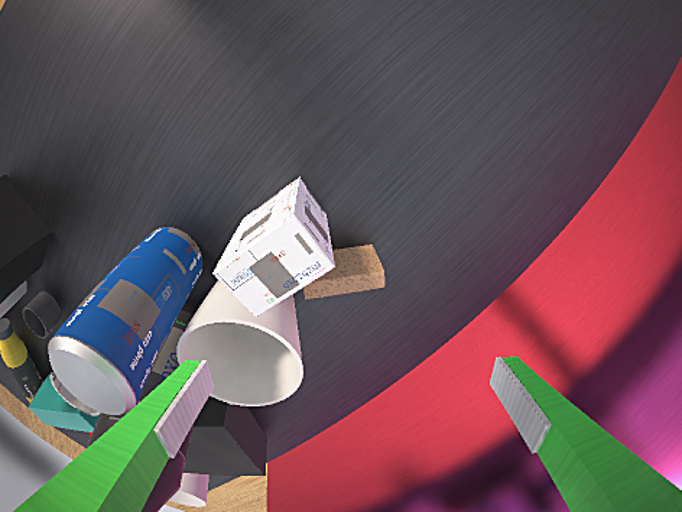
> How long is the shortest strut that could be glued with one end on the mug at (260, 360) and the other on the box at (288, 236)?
approximately 0.7 centimeters
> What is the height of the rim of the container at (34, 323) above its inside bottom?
approximately 2.4 centimeters
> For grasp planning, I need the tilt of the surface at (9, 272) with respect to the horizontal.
approximately 90°
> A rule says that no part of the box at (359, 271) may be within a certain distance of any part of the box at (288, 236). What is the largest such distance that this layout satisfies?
approximately 1.6 centimeters
